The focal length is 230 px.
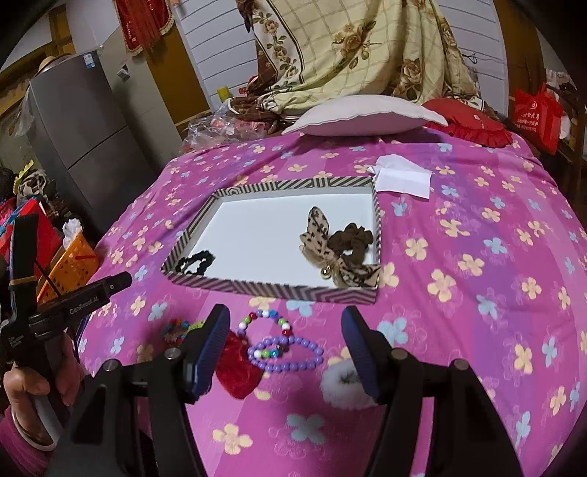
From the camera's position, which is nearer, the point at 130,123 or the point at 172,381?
the point at 172,381

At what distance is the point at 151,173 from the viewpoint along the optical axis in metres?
1.371

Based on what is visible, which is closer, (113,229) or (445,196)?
(445,196)

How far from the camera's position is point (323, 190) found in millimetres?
406

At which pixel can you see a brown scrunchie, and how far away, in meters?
(352,239), 0.283 meters

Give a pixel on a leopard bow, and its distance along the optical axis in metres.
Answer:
(323, 246), 0.287 metres

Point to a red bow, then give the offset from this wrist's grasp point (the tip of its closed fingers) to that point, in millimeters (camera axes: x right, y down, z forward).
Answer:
(239, 363), offset (-49, 85, 89)

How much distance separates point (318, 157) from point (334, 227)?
0.275 metres

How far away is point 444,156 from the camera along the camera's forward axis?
395 millimetres

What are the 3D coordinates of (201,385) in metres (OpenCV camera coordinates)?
(-0.030, 0.049, 0.068)

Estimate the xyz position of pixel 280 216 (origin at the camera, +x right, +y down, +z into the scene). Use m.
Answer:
(-0.005, -0.062, 0.402)

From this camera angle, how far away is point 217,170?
666 mm

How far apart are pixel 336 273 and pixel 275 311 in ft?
0.289

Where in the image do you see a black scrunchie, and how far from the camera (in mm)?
[194, 264], 373 mm

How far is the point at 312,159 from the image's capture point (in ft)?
1.756

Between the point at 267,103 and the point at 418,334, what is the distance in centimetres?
99.2

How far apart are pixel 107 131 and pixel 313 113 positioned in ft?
4.307

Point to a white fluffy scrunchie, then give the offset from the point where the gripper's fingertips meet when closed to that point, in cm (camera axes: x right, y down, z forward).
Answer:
(341,385), offset (4.7, 7.3, 2.6)

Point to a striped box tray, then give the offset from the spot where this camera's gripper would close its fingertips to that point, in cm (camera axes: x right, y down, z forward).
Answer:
(272, 288), offset (-1.5, 0.8, 13.7)

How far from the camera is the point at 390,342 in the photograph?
0.206 meters

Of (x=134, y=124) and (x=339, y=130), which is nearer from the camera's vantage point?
(x=339, y=130)

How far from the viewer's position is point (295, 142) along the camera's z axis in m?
0.618

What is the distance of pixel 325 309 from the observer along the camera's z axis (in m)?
0.260
